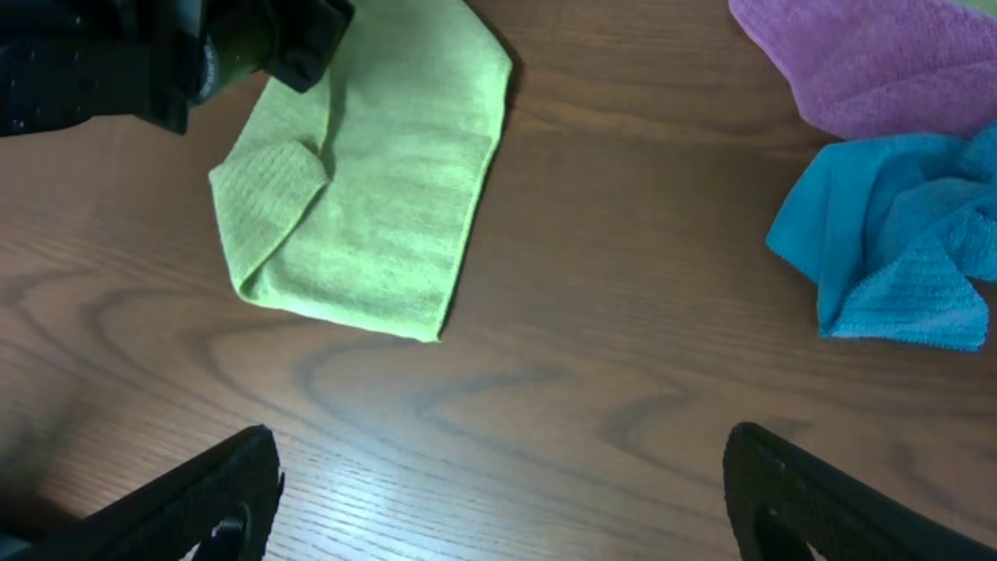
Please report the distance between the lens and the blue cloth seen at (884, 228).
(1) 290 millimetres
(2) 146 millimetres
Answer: 1
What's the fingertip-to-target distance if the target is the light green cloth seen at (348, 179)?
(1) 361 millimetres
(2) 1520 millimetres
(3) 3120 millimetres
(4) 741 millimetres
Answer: 1
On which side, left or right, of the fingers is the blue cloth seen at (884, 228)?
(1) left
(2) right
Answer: 2
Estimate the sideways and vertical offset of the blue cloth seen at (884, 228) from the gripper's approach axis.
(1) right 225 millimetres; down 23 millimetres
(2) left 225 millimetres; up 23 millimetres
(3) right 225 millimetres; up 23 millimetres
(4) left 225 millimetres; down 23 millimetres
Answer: 1
